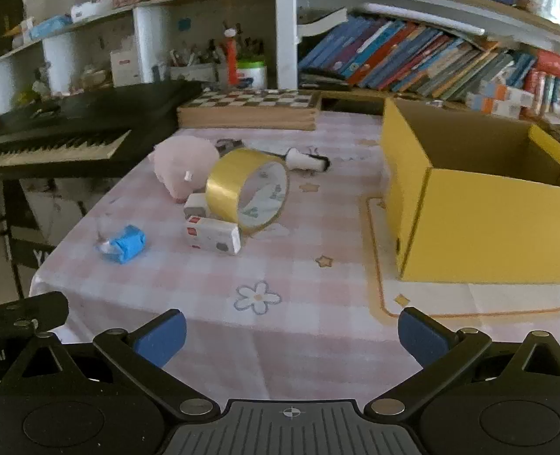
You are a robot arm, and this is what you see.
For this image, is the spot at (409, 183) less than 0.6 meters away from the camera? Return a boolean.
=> true
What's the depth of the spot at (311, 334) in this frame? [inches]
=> 9.7
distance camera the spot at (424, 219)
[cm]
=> 24.1
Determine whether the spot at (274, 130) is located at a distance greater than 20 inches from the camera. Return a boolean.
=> true
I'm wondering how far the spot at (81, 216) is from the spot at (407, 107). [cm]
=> 118.2
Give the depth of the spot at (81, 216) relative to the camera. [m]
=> 1.099
